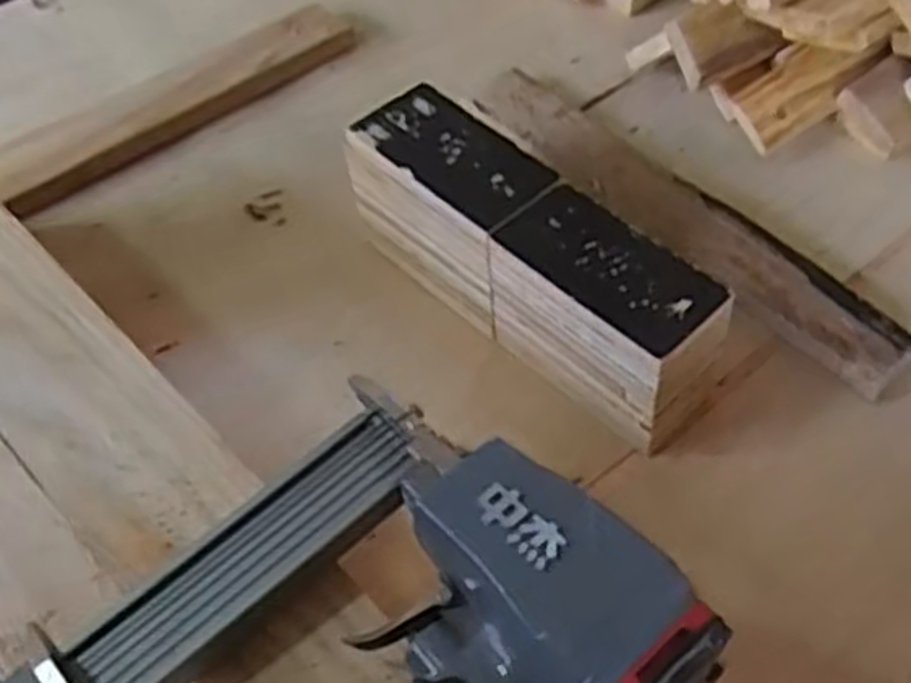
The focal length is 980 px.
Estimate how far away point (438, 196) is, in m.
0.538
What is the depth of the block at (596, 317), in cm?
53.3
